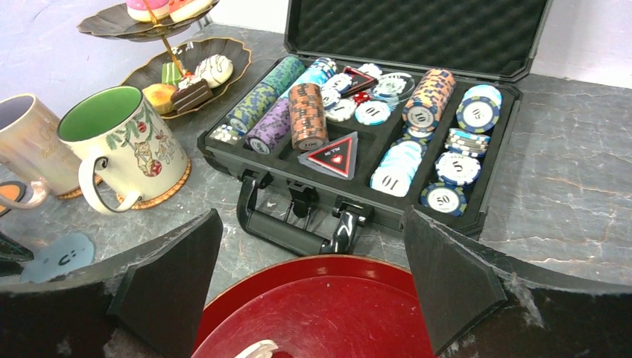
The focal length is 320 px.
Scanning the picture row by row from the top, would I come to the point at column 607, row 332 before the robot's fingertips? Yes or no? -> No.
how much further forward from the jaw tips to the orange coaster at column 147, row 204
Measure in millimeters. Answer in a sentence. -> In the gripper's forward direction, the gap from the tips to the orange coaster at column 147, row 204 measures 154 mm.
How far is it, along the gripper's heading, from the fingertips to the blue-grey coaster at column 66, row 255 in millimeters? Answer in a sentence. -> Only counting the approach direction, the blue-grey coaster at column 66, row 255 is forward of the fingertip plane by 92 mm.
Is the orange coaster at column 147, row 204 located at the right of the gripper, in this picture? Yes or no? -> No.
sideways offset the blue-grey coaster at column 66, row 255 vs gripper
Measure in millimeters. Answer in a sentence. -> The lateral move that lines the hand up with the blue-grey coaster at column 66, row 255 is 300 mm to the left.
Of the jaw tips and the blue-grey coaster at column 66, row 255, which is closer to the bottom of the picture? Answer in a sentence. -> The blue-grey coaster at column 66, row 255 is nearer the bottom of the picture than the jaw tips.
